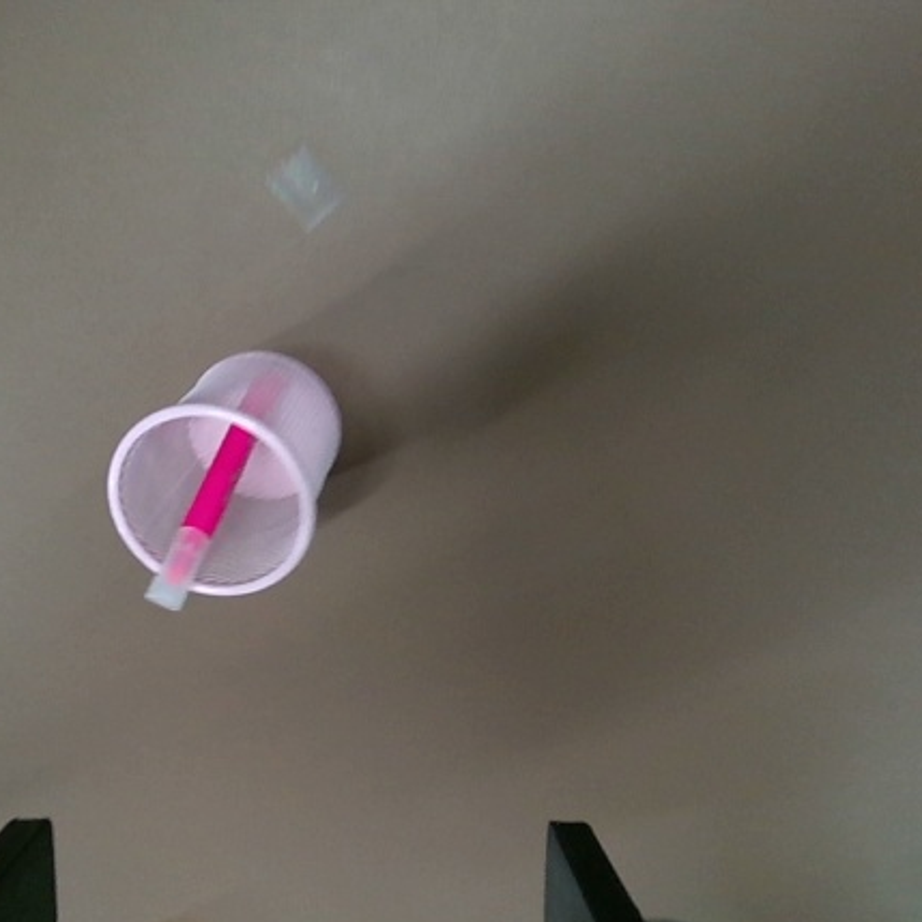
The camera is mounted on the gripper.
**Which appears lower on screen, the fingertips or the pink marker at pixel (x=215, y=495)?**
the fingertips

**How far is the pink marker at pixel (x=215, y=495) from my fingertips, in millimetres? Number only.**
195

